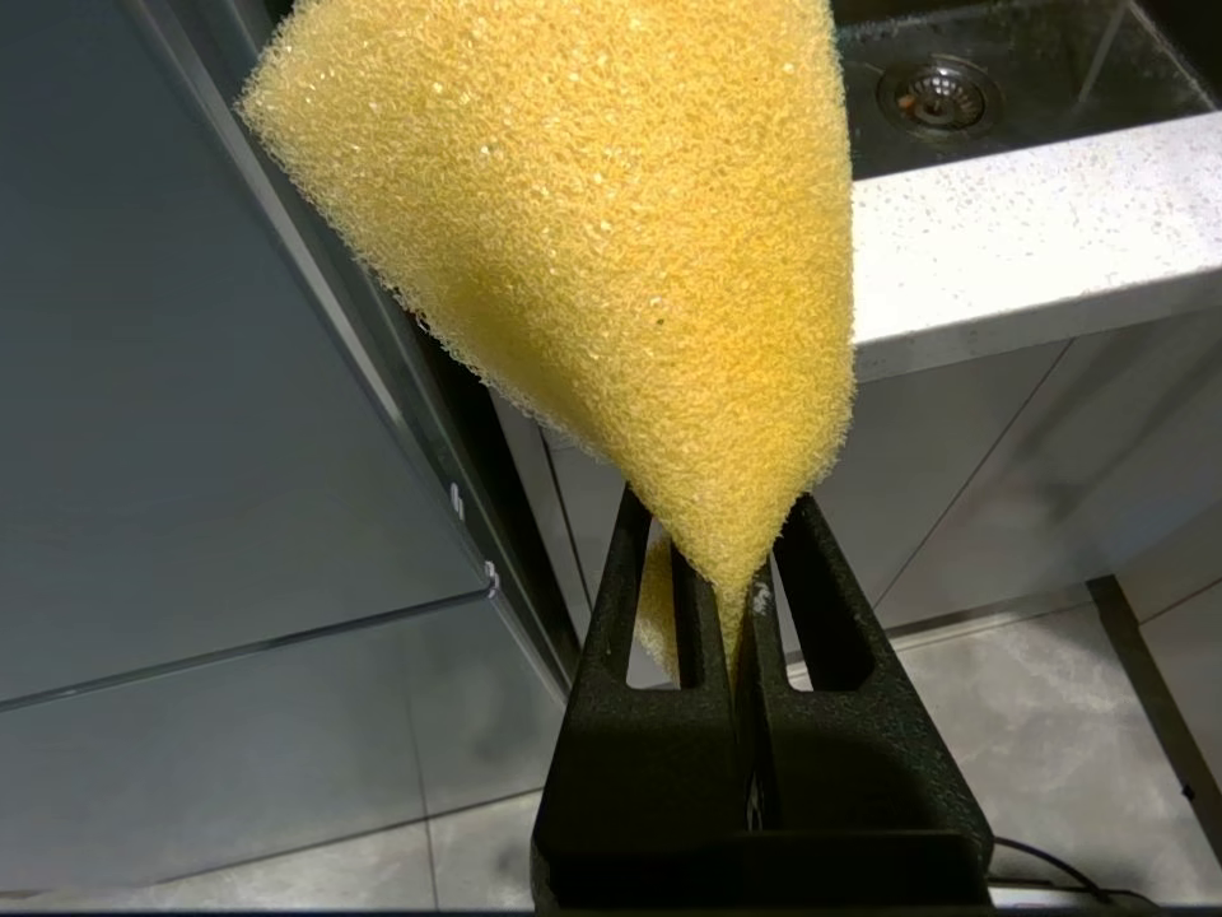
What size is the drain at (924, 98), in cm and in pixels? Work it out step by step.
Physical span ≈ 11.4 cm
Edge pixels: (878, 98), (1001, 98)
Apparent span = 1001 - 878 = 123 px
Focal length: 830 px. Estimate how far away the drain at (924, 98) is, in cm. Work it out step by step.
Distance from the camera = focal length · physical span / apparent span = 830 · 11.4 / 123 = 76.9 cm
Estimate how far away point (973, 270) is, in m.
0.409
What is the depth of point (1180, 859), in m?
1.031
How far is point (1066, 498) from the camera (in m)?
0.713
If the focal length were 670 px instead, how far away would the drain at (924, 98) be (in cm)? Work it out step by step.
Distance from the camera = focal length · physical span / apparent span = 670 · 11.4 / 123 = 62.1 cm
